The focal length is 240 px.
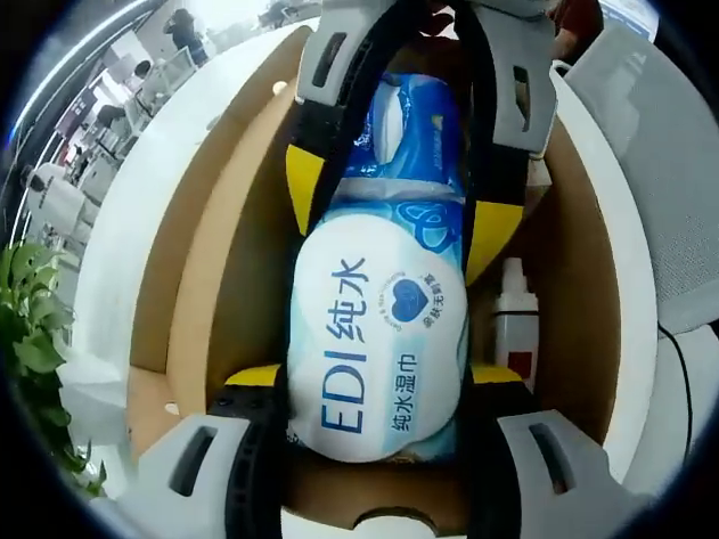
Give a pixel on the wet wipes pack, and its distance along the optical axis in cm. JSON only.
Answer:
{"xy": [381, 326], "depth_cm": 9.1}

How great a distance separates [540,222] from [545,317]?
0.184 feet

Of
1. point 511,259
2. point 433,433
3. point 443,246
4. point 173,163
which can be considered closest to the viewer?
point 433,433

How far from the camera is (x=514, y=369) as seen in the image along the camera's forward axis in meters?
0.102

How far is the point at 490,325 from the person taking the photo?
12.3 centimetres

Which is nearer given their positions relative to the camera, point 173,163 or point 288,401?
point 288,401

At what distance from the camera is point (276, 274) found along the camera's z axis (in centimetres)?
11.4

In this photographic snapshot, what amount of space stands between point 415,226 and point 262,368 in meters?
0.095

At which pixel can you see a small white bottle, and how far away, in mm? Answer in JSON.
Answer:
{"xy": [515, 332], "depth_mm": 109}

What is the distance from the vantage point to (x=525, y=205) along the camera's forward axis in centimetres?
11.2

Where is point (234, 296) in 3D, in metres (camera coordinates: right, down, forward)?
(-0.051, 0.011, 0.088)

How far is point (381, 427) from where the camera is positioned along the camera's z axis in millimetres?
82

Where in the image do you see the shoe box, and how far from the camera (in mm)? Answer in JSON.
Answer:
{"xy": [227, 223], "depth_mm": 99}

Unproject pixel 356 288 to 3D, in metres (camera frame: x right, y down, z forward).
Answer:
(-0.001, 0.008, 0.097)

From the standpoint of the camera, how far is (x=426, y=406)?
8.1cm

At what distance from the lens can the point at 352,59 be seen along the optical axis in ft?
0.225

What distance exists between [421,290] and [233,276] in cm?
7.5

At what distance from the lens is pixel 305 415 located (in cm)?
8.9

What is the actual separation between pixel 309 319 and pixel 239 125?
266mm

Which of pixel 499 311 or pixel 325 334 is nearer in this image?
pixel 325 334
